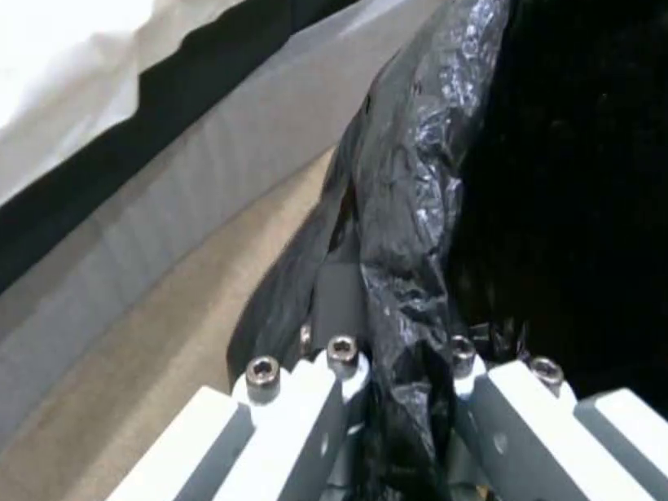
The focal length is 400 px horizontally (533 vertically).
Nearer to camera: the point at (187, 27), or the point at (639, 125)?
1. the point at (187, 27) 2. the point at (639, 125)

2

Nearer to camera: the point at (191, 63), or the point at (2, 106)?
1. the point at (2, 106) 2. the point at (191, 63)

1

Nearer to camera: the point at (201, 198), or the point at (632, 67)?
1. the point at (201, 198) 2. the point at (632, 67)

2

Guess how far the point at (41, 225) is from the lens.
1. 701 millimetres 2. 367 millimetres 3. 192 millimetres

2

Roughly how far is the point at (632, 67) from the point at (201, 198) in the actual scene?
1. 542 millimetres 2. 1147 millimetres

1

